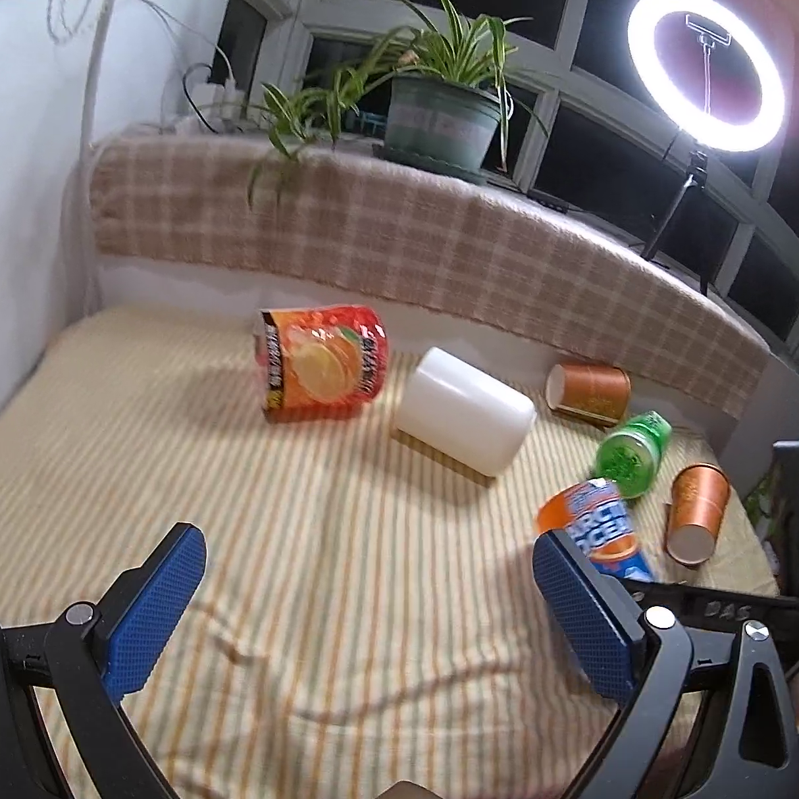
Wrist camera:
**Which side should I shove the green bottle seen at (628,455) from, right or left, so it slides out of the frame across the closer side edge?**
Left.

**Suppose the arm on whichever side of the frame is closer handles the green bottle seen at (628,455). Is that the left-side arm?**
No.

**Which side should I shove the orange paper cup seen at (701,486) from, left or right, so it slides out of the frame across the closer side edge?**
Left.

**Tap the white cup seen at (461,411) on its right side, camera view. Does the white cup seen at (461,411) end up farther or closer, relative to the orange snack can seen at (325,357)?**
Closer.

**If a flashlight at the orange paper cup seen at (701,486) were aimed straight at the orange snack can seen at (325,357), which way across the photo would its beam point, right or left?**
Left.

